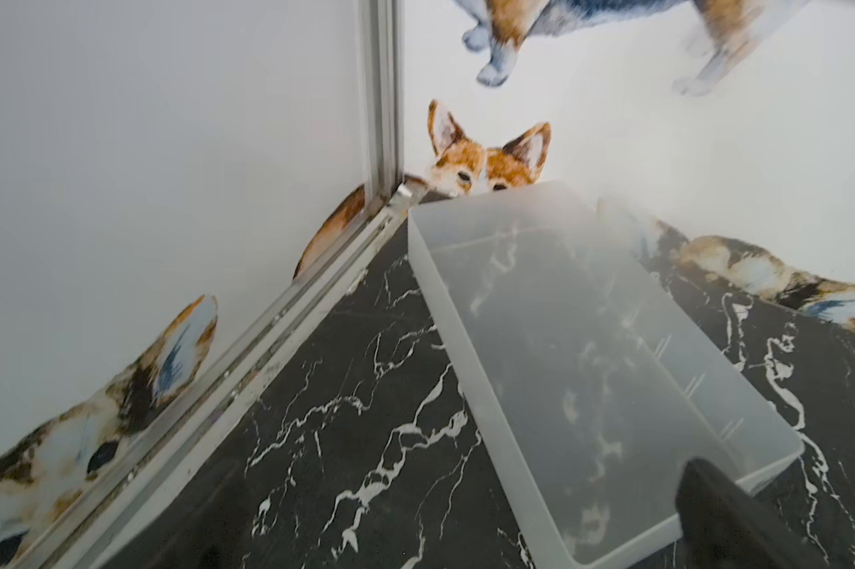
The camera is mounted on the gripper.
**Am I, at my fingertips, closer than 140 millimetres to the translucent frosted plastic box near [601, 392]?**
nope

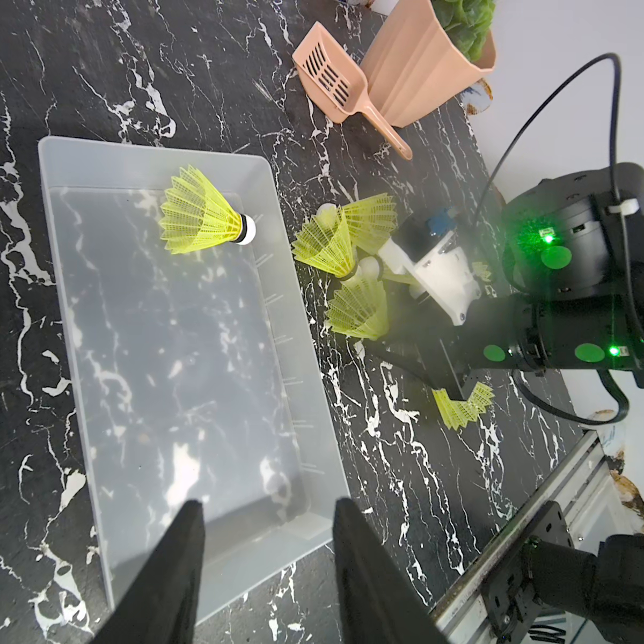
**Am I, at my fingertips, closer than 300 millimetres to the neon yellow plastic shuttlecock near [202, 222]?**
yep

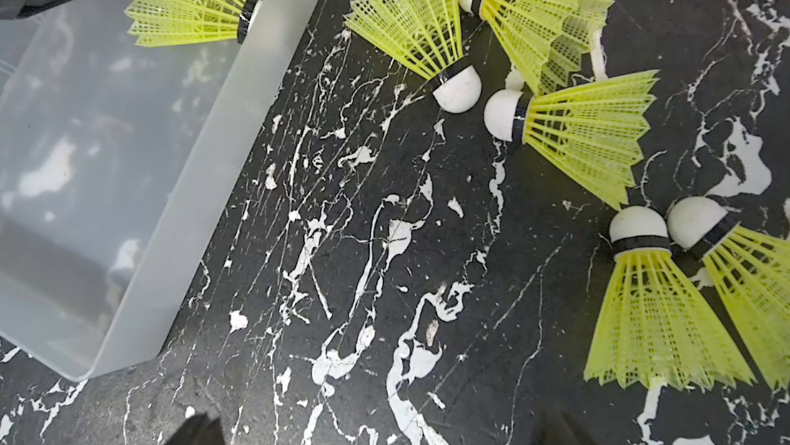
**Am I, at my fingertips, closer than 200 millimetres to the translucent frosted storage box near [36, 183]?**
nope

